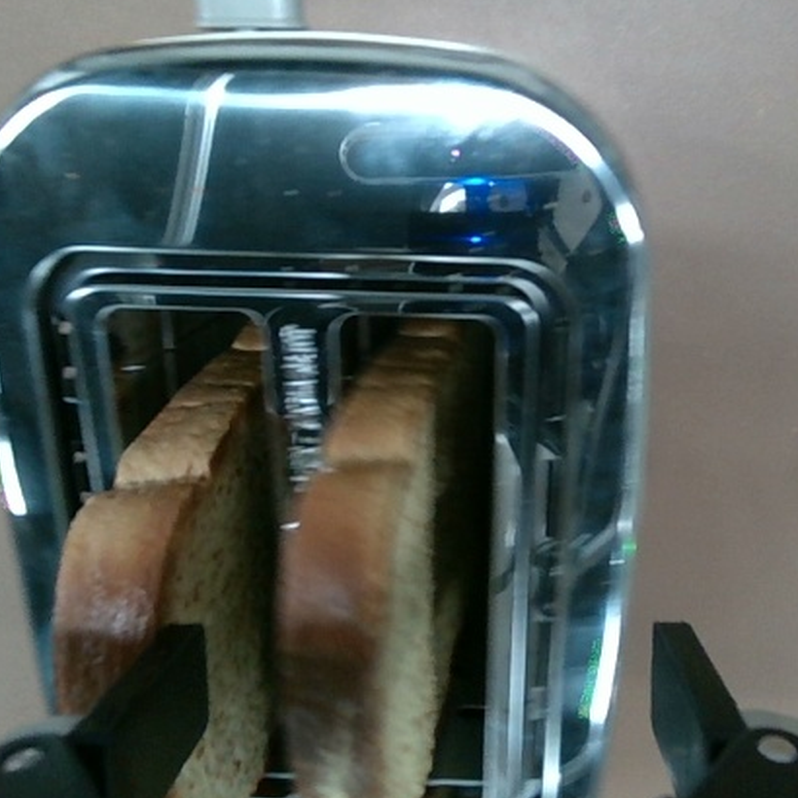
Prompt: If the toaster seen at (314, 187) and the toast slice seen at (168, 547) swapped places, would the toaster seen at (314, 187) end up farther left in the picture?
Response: yes

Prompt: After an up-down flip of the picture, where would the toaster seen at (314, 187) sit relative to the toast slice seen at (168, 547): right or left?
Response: right

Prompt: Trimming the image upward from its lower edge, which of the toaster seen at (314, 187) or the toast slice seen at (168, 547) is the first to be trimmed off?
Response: the toast slice

